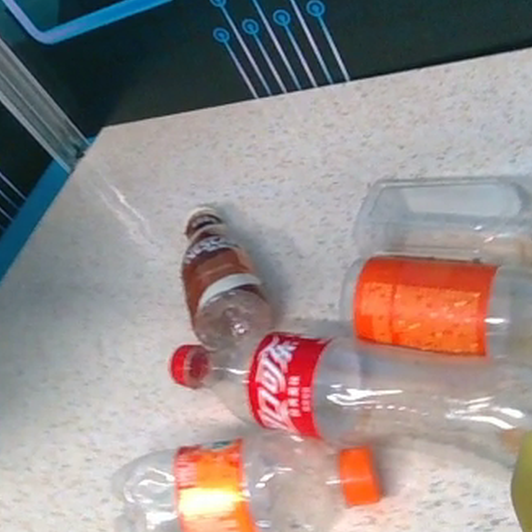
If the gripper sweeps from the far right of the camera view to the far left, does it pass the orange cap @ <360, 477> after or before passing its current position? before
If the red-labelled bottle @ <363, 388> were moved to the opposite side of the gripper, would it then be to the left of the gripper from the camera's view? yes
Splitting the image down the middle and listing items per half, on which half's list, right or left, does the orange cap @ <360, 477> appear? right
